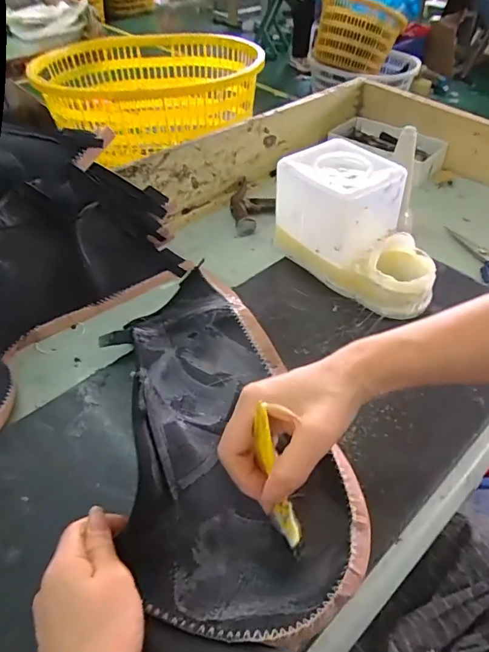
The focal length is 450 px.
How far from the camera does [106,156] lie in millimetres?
1193

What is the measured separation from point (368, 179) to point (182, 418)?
0.32 meters

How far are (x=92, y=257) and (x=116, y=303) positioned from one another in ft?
0.21

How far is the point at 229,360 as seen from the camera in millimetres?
451

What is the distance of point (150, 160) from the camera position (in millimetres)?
615

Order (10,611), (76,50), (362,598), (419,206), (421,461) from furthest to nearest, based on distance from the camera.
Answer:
(76,50) → (419,206) → (421,461) → (362,598) → (10,611)

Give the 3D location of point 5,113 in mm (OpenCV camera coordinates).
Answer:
(-864, -768, 1620)

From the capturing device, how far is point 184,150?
2.127ft

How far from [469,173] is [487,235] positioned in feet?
0.53

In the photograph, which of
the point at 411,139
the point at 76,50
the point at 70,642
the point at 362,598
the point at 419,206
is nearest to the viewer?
the point at 70,642

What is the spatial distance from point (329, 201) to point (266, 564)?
344 mm

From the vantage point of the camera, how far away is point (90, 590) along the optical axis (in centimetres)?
25.5

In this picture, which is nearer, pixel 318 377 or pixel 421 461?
pixel 318 377

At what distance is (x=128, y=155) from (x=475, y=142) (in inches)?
33.49

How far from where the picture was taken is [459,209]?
70.4 centimetres

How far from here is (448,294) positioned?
0.54m

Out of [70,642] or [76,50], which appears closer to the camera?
[70,642]

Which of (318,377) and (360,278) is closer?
(318,377)

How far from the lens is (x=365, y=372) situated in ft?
0.95

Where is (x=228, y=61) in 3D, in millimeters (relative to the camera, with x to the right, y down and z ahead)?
(-50, -828, 1406)

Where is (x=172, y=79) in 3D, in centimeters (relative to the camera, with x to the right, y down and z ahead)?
(-23.7, -81.0, 147.8)

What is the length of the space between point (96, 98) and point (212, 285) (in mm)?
804

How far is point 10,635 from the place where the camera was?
0.30 m
